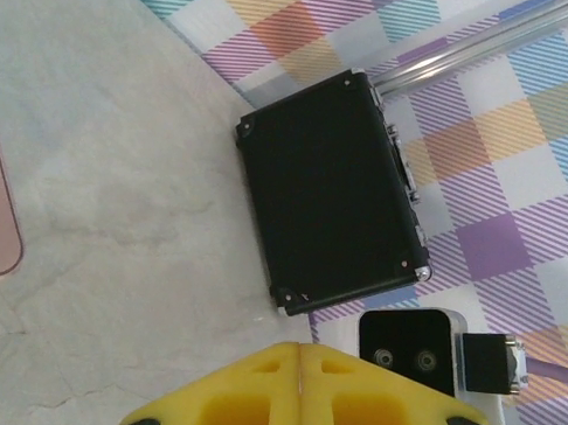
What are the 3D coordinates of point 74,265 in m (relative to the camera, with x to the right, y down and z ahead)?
(-0.160, 0.040, 0.355)

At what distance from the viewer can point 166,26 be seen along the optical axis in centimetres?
61.3

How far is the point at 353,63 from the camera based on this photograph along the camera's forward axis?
794mm

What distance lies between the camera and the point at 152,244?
0.445 m

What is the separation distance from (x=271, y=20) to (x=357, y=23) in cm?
13.8

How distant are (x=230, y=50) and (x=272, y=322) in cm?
41.5

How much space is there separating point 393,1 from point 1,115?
0.560 m

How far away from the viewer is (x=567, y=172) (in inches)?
26.41

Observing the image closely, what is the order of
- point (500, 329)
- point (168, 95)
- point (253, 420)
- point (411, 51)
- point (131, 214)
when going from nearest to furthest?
point (253, 420) → point (131, 214) → point (168, 95) → point (500, 329) → point (411, 51)

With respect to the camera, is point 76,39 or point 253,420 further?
point 76,39

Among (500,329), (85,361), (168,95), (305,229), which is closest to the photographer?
(85,361)

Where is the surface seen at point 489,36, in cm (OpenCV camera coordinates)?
(34.9, -29.9, 75.6)

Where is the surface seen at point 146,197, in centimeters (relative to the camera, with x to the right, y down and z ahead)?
(-13.6, -1.5, 46.0)

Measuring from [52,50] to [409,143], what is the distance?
1.907 ft

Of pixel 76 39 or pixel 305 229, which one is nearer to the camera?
pixel 76 39

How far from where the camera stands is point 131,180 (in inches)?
17.63

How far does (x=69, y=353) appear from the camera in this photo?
327mm

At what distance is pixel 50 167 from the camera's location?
0.364 meters

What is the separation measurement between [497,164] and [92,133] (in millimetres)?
598

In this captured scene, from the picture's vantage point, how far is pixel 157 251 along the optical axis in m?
0.447

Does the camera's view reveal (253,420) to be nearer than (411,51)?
Yes

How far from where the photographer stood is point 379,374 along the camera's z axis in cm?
7.7

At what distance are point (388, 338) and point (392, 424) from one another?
0.412ft
